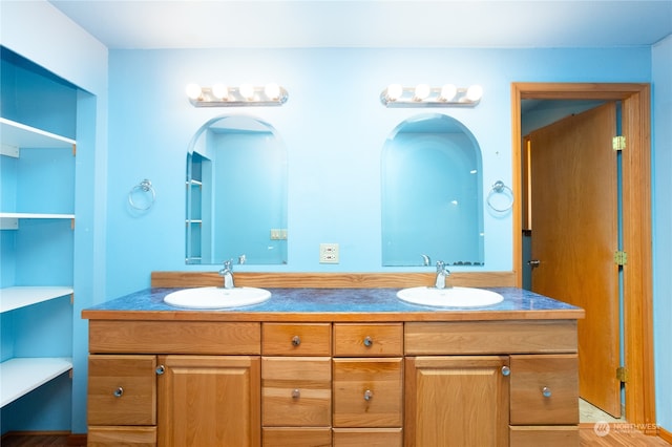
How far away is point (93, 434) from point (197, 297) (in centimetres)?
61

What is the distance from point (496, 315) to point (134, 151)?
194 centimetres

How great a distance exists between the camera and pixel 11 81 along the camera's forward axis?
5.44 ft

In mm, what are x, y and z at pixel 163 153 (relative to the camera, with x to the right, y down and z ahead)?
(-949, -384, 1687)

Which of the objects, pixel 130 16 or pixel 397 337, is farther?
pixel 130 16

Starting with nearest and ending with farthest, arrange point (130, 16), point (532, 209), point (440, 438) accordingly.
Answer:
point (440, 438) → point (130, 16) → point (532, 209)

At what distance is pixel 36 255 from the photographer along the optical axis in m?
1.67

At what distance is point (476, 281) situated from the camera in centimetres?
162

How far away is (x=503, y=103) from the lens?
1684mm

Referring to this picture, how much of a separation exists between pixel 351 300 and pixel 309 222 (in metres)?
0.51

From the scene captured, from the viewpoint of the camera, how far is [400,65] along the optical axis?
168 centimetres

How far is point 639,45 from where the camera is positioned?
1.70m

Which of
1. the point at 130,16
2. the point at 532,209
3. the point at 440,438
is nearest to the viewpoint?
the point at 440,438

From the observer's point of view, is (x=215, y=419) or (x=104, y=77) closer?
(x=215, y=419)

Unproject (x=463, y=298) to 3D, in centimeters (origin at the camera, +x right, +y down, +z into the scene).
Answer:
(62, 36, 149)

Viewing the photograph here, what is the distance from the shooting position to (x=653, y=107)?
169 cm

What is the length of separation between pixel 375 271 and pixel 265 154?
881 millimetres

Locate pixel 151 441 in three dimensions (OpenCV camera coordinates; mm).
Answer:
(-710, 839, 1182)

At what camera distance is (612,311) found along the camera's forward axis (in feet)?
5.75

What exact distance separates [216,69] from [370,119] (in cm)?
89

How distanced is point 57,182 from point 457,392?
2230 mm

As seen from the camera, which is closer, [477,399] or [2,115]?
[477,399]

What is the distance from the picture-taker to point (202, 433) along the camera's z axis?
118 centimetres
